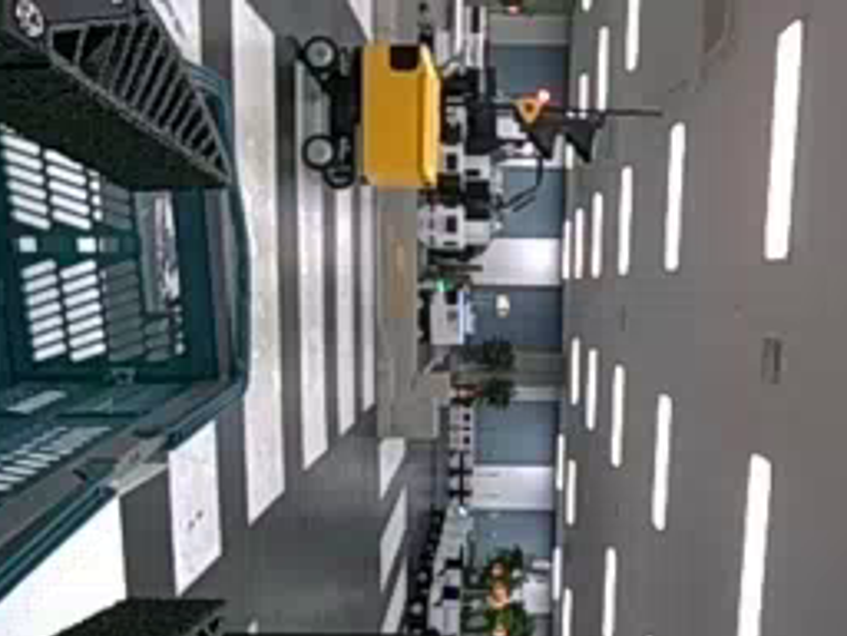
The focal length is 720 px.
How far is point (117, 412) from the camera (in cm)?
41.2
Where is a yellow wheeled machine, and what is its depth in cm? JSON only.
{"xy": [382, 84], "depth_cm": 388.2}
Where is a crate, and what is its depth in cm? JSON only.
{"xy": [74, 332], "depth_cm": 46.9}
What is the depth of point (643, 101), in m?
7.589
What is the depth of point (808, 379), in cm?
365.3
